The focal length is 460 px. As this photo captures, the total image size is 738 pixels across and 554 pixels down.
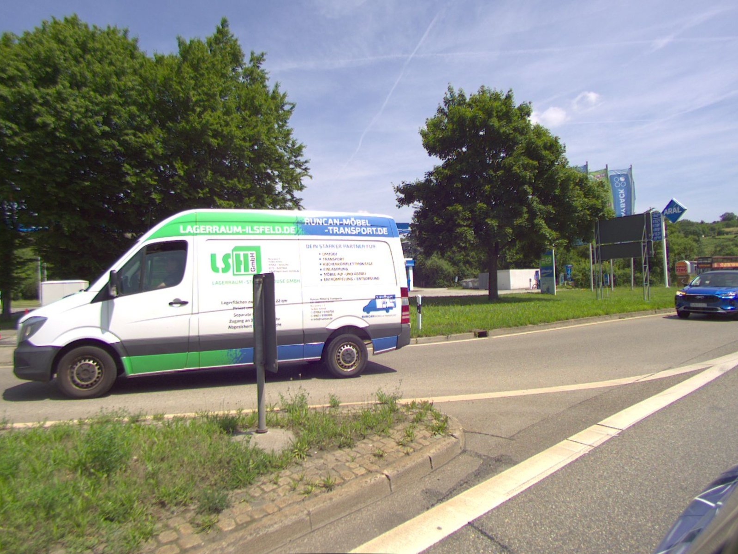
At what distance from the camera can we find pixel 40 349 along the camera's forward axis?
18.3 ft

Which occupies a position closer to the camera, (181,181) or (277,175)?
(181,181)

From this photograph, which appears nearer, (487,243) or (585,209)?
(585,209)

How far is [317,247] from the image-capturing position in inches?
283

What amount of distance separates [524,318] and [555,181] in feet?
42.6

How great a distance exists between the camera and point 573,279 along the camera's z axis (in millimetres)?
49311

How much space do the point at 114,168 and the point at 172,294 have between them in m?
12.9

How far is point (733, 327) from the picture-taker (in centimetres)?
1381

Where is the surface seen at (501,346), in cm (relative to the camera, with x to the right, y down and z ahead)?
(304, 154, 1078)

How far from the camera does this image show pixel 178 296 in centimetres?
627

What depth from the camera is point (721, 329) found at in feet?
43.4

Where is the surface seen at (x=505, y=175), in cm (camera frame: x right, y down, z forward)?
(677, -488, 2325)

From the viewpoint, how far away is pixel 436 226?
2477 centimetres

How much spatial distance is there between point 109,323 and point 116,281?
1.80 feet

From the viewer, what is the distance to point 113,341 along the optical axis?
20.1 feet

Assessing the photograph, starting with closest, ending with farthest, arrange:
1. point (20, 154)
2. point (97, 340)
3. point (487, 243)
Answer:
point (97, 340) → point (20, 154) → point (487, 243)

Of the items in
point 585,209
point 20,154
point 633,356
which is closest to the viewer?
point 633,356

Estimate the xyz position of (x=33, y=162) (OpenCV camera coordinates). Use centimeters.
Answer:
(-1113, -366, 1450)

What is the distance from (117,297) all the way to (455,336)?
8704mm

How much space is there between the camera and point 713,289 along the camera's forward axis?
16.2 metres

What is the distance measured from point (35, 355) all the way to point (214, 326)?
2287mm

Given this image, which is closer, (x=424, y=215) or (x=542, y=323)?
(x=542, y=323)

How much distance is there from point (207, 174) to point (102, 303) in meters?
11.0
